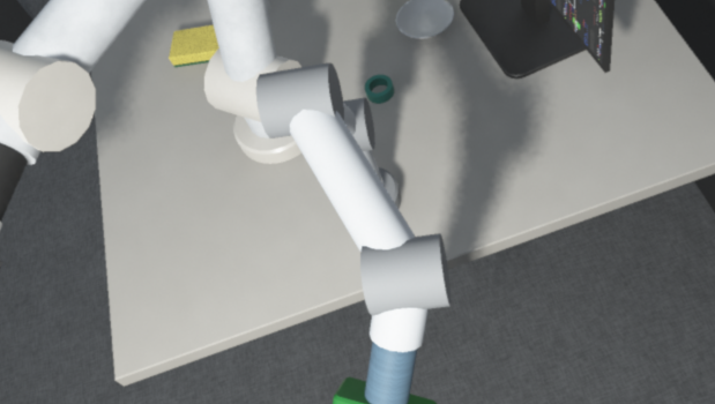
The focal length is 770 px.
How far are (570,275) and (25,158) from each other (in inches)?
53.72

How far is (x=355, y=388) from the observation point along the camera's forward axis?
0.812m

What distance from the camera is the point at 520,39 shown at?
1265 mm

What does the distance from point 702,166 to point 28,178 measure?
2069 mm

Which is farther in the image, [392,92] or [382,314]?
[392,92]

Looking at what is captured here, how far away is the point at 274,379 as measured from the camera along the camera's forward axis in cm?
192.7

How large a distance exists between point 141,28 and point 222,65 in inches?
16.94

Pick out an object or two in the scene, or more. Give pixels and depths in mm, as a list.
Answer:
- sponge (193,46): 1409 mm

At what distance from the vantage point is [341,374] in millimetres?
1891

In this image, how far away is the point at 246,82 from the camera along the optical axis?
3.739 ft

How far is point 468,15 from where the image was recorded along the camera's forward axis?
1321 mm

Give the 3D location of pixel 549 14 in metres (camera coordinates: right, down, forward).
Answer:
(0.321, -0.314, 1.259)

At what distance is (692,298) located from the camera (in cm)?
178.2

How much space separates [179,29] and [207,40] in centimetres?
10.6

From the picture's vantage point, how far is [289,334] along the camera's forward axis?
1981 millimetres

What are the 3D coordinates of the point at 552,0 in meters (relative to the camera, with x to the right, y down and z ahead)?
(0.290, -0.300, 1.119)
